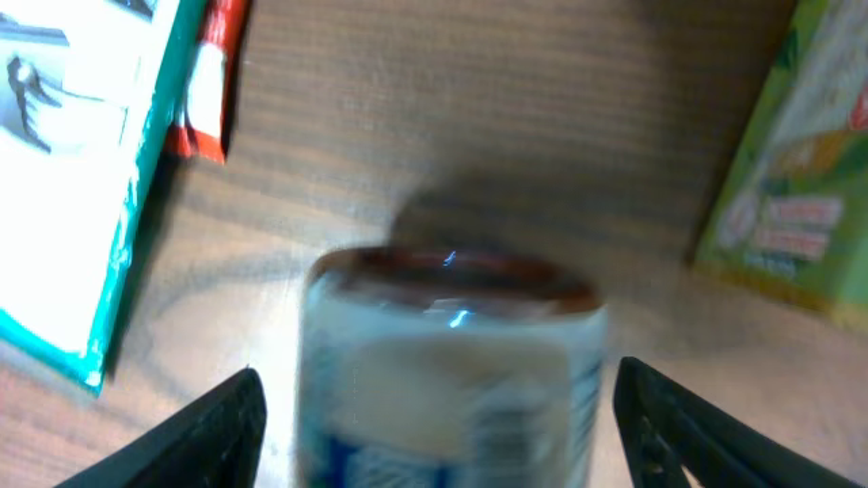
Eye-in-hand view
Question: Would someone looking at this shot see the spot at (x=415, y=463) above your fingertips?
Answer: No.

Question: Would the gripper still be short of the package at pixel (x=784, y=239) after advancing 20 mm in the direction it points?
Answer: No.

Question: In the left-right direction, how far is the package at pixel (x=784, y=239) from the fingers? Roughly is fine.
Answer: Right: 3 in.

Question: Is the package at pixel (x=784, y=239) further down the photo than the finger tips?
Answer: No.

